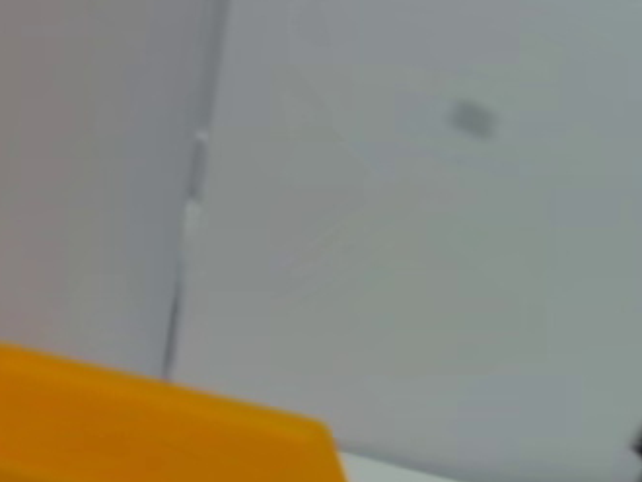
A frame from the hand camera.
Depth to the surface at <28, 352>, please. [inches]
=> 23.8in
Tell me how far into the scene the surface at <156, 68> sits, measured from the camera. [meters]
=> 0.800m
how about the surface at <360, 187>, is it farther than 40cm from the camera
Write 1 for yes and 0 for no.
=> 1
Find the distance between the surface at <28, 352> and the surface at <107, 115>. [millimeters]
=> 200mm
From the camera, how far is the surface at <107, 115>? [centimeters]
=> 75.1cm
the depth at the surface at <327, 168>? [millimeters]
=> 873mm
